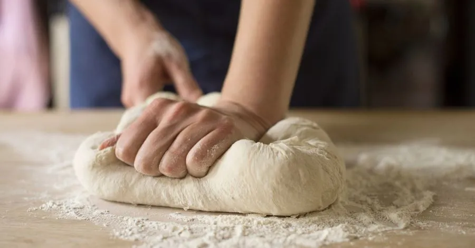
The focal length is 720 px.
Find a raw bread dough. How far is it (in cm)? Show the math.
Pixel: (234, 177)
Edges: (77, 172), (343, 170)
Size in the image = sqrt((343 - 77)^2 + (172 - 170)^2) = 266 px
True size ≈ 26.0 cm
Distance = focal length * true size / size in the image = 720 * 26.0 / 266 = 70.4 cm
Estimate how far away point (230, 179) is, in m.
0.700
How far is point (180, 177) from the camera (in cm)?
72.1
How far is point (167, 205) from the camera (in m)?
0.724
